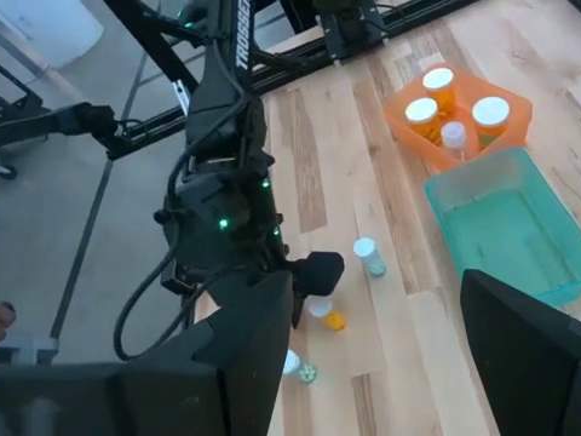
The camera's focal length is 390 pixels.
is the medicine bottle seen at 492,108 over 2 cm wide yes
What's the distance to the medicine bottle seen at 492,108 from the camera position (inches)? 20.1 in
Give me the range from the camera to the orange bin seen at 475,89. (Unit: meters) 0.567 m
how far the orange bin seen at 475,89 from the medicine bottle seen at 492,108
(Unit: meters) 0.073 m
